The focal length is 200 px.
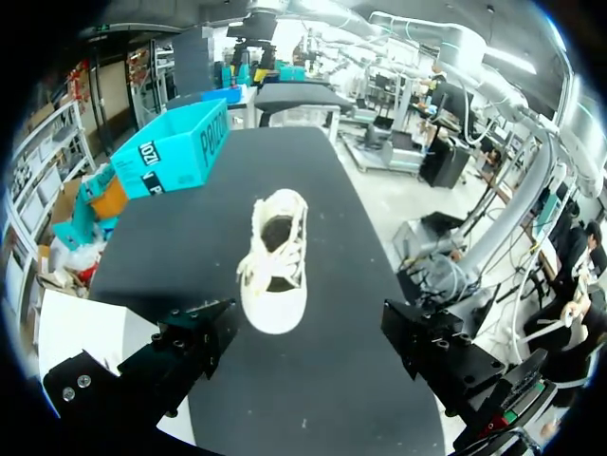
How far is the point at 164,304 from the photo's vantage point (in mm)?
265

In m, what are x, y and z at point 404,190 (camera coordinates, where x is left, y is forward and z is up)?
(-0.970, 1.835, 0.438)

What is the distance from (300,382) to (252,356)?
3.00 inches

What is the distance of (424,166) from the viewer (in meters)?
1.967

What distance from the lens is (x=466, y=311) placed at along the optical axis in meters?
0.727

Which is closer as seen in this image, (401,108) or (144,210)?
(144,210)

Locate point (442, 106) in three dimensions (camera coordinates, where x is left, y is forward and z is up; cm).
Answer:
(-147.3, 150.6, 139.5)

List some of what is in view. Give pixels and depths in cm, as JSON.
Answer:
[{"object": "shoe", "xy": [274, 271], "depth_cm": 25.5}]

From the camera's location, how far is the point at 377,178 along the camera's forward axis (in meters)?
1.905

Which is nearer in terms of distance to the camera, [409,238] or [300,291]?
[300,291]

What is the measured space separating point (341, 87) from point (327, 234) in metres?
4.086

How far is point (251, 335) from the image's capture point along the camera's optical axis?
10.26 inches

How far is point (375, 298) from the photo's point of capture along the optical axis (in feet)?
1.042

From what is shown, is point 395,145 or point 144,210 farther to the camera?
point 395,145

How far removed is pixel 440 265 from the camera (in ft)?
2.911

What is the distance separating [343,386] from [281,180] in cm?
46.8

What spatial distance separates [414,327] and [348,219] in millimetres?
372

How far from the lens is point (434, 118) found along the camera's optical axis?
1.651 metres
